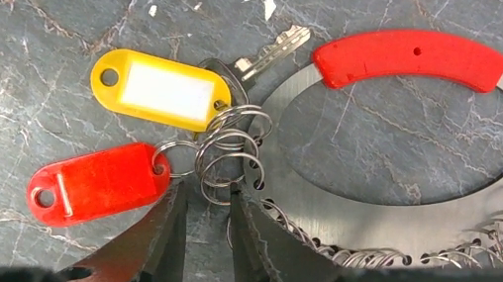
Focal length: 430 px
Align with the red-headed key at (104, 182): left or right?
Left
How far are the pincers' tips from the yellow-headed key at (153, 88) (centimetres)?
4.0 centimetres
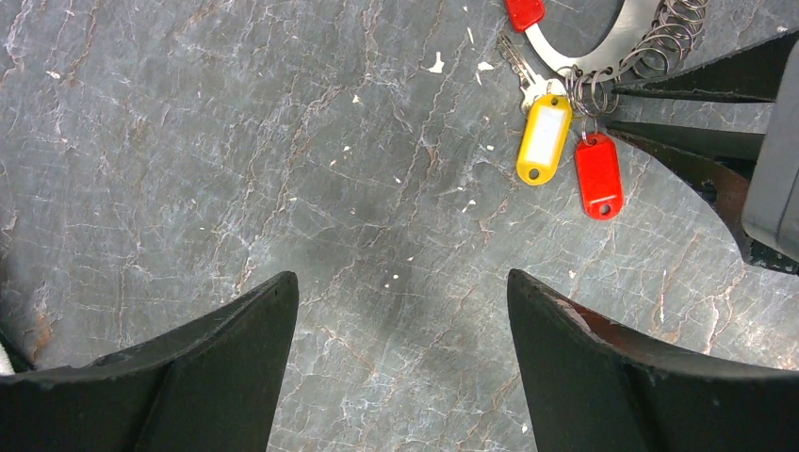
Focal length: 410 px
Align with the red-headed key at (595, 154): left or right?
Right
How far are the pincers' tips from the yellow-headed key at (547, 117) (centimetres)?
12.7 centimetres
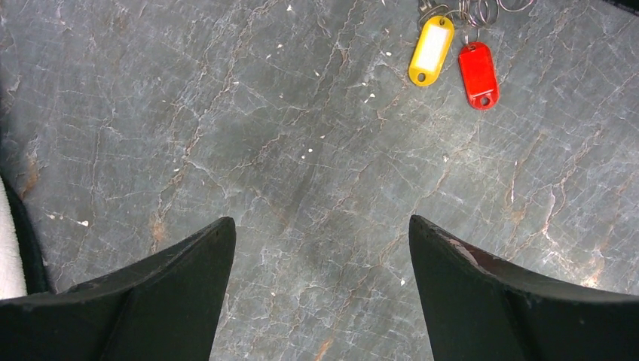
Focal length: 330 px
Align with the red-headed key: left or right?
Right
